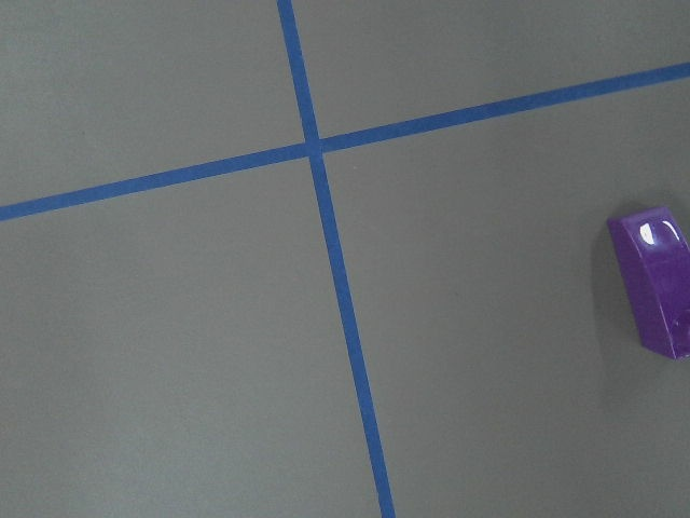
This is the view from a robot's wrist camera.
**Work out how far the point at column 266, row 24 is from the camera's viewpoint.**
Close to 34.9 cm.

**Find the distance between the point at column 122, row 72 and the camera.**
Estimated at 35.4 cm.

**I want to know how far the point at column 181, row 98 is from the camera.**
Roughly 35.4 cm from the viewpoint.

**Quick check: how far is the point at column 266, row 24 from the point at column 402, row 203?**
It comes to 15.6 cm.

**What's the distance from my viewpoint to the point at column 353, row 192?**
Looks like 35.5 cm.

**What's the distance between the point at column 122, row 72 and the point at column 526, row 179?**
Close to 29.5 cm.

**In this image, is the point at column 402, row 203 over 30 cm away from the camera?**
Yes.

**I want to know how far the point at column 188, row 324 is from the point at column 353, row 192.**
About 15.3 cm, straight-line.

